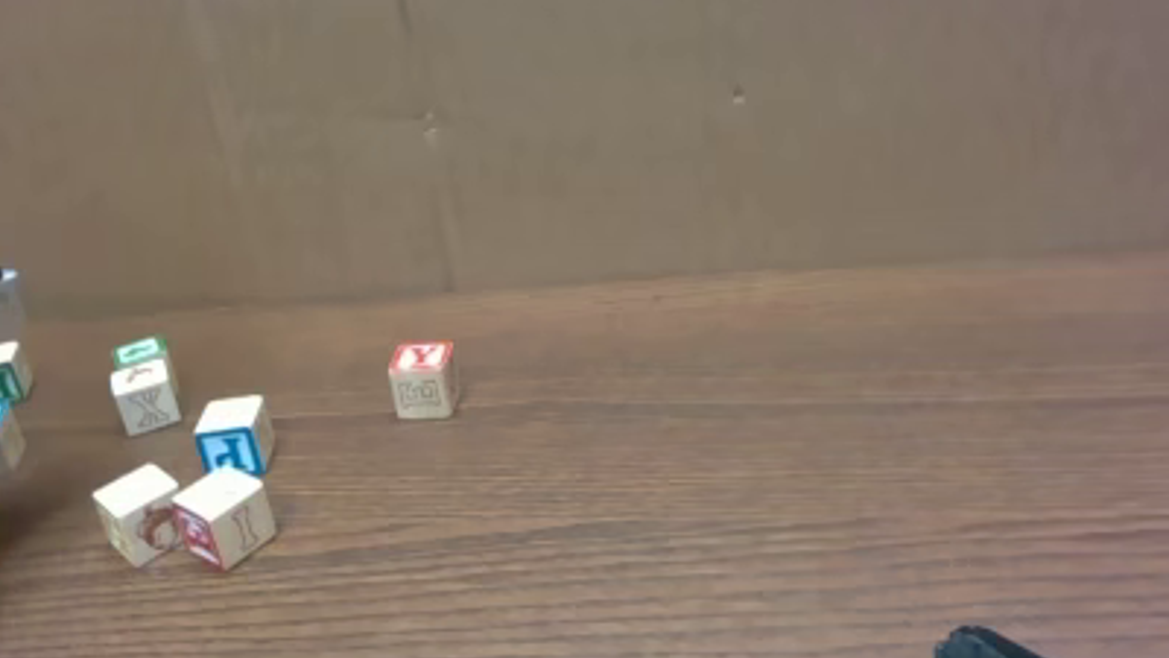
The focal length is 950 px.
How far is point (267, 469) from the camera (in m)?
0.487
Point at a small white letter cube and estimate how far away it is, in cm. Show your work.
Location: (135, 501)
Edge pixels: (125, 478), (164, 550)
Size in pixels = √((164 - 125)² + (550 - 478)²) = 82 px
Physical size ≈ 3.7 cm
Distance from the camera = focal length · physical size / size in pixels = 950 · 3.7 / 82 = 42.9 cm
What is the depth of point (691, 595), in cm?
36.0
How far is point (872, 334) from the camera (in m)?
0.518
